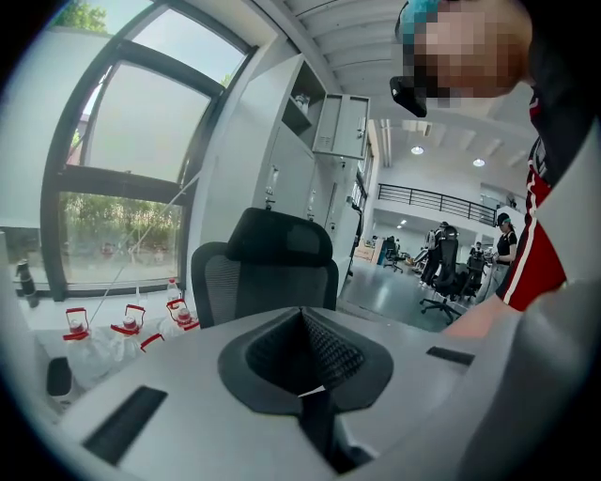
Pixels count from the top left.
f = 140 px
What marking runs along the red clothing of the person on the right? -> A white stripe
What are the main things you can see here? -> There is a black mesh office chair, large clear bottles with red handles, a window, pale cabinets, and several people in a big room.
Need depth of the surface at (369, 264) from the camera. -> 425.0 cm.
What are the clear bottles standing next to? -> The clear bottles are next to the window, to the left of the nearest office chair.
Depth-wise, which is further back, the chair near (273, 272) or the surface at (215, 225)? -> The surface at (215, 225) is further.
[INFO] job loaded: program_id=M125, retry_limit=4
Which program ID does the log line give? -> M125
